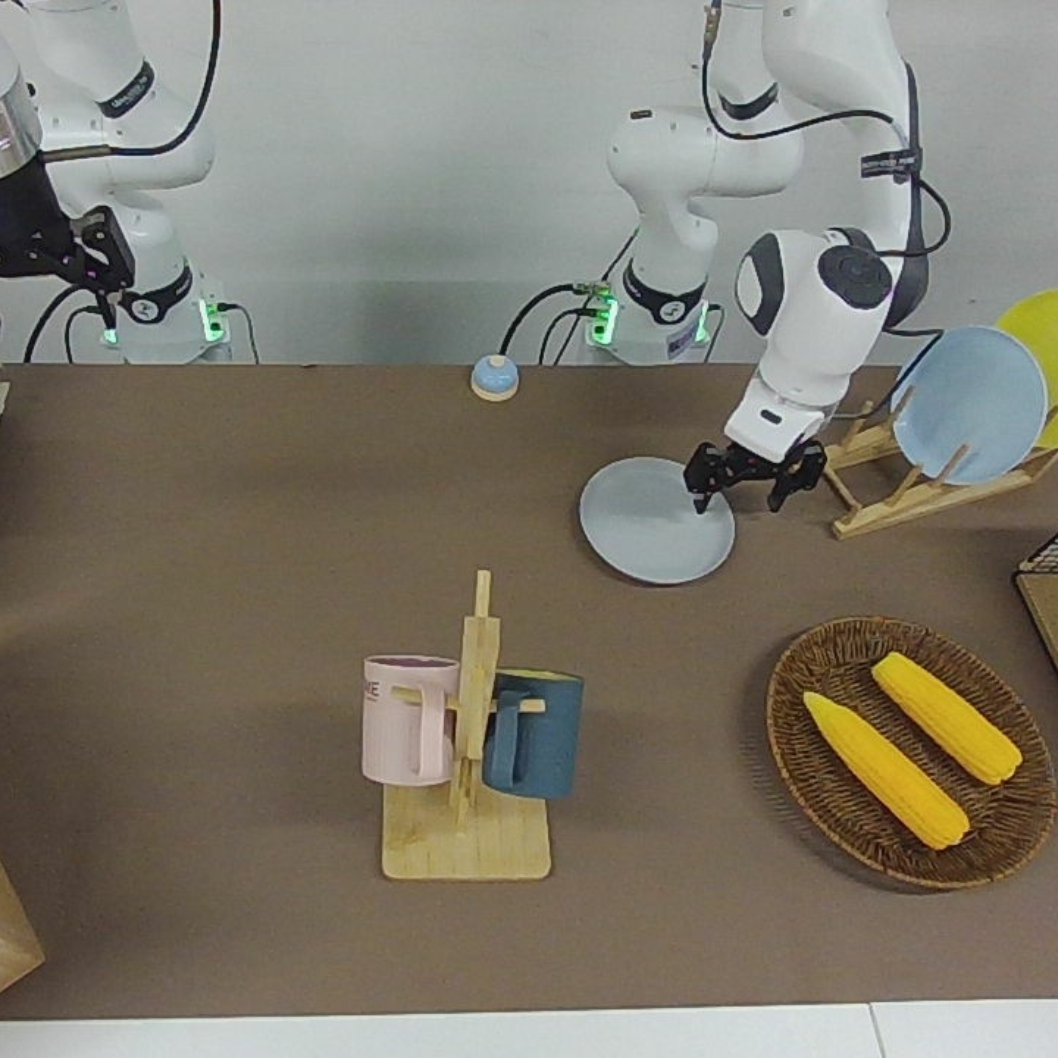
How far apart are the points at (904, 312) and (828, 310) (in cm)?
15.1
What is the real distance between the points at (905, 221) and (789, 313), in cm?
16.7
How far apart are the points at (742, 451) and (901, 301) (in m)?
0.209
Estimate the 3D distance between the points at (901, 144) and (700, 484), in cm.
38.5
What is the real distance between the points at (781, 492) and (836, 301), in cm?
30.8
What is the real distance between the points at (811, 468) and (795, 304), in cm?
24.5
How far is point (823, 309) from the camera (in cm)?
81.4
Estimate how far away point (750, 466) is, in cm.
100.5
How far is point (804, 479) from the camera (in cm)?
103.9
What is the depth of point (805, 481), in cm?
103.8
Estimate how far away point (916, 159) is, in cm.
87.5
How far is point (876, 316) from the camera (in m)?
0.811
